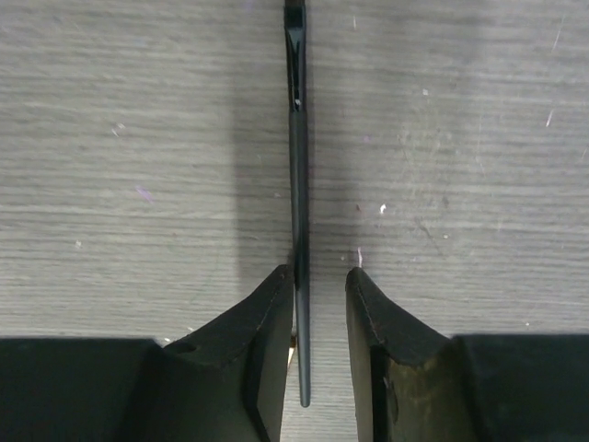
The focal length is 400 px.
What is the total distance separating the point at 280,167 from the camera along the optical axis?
13.8cm

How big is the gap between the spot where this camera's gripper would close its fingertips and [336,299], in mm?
15

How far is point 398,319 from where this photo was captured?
0.296 ft

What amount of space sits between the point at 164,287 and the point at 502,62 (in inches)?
5.64

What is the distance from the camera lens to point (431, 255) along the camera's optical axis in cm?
14.6

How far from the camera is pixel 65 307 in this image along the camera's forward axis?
0.539 feet

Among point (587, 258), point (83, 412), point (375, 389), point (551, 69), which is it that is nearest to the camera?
point (83, 412)

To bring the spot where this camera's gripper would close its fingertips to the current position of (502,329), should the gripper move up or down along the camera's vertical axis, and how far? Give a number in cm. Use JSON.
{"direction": "down", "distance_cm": 2.5}

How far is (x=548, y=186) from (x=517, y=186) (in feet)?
0.036

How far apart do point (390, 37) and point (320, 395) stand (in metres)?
0.146

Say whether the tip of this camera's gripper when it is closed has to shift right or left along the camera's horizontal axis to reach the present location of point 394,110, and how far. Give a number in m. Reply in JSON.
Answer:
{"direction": "right", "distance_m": 0.024}

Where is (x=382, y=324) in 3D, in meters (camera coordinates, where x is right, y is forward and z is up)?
(0.020, 0.086, -0.023)

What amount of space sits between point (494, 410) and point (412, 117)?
4.41 inches

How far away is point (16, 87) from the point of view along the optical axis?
0.133m

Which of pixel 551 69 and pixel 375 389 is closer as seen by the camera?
pixel 375 389

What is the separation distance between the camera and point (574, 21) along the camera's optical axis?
0.376 feet

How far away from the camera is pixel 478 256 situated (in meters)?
0.146

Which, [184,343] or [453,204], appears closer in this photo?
[184,343]

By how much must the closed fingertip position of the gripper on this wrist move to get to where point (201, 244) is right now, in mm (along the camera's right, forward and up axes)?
(-43, 1, 11)

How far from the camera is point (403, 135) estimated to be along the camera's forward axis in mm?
131

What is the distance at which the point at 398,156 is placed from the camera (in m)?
0.133

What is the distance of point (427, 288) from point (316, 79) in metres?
0.088

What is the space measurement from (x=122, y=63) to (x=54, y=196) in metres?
0.054

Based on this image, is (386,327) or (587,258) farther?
(587,258)

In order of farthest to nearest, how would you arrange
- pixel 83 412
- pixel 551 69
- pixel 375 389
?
pixel 551 69 → pixel 375 389 → pixel 83 412

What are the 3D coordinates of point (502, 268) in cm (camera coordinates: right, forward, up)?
(8.0, 14.7, -1.8)

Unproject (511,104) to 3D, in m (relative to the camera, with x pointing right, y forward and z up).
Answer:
(0.071, 0.125, 0.038)
